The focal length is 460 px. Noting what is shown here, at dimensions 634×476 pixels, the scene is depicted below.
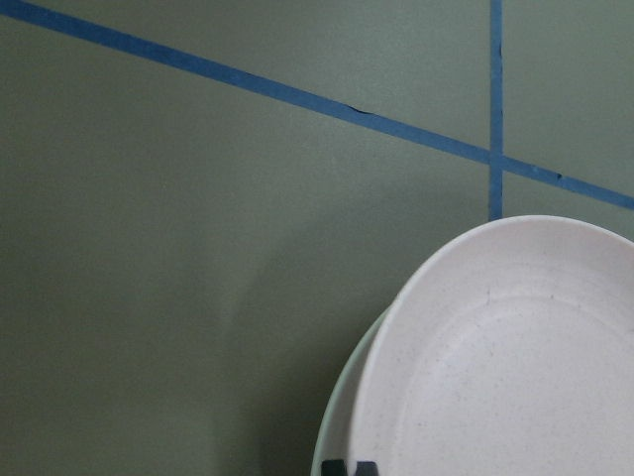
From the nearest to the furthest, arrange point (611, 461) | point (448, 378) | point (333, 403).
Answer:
1. point (333, 403)
2. point (448, 378)
3. point (611, 461)

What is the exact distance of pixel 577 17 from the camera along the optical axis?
34.5 centimetres

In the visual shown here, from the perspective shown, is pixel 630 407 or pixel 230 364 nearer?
pixel 230 364

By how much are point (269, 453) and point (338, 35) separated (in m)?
0.23

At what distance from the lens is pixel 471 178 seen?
27.7 cm

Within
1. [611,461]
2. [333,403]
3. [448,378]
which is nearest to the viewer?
[333,403]

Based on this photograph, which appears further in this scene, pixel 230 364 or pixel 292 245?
pixel 292 245

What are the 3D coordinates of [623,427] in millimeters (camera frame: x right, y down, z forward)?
(154, 94, 230)

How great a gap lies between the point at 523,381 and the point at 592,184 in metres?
0.17

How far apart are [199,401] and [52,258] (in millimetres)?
86

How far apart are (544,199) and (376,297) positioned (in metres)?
0.14

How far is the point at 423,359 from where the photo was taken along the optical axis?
19.7 centimetres

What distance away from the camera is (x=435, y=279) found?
19.2cm

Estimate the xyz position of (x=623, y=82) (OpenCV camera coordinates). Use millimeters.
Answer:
(230, -119, 345)

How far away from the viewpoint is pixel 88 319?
19.2 centimetres

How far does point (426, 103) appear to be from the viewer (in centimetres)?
27.7

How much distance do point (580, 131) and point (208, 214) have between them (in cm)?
26.0

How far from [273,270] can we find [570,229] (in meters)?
0.14

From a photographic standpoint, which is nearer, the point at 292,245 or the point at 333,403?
the point at 333,403

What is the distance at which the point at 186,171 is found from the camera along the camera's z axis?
0.720ft

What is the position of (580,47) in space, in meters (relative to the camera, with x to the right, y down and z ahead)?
(0.193, -0.142, 0.338)

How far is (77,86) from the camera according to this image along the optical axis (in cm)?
21.1

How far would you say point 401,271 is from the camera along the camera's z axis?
0.813 feet
